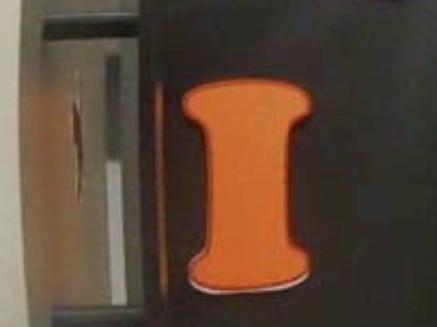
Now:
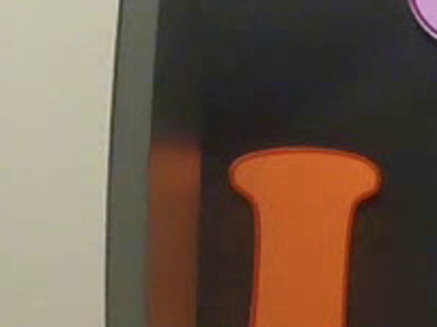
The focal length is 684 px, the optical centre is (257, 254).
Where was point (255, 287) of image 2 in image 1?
[209, 201]
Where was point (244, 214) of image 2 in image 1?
[197, 138]
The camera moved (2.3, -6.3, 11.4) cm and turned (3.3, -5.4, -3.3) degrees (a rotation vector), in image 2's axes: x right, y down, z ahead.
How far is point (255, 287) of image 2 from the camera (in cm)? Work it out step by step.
In image 1: (209, 201)
Lens distortion: too large to triangulate
Depth ≈ 69.0 cm
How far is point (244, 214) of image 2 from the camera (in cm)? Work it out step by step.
In image 1: (197, 138)
Lens distortion: too large to triangulate
Depth ≈ 68.9 cm
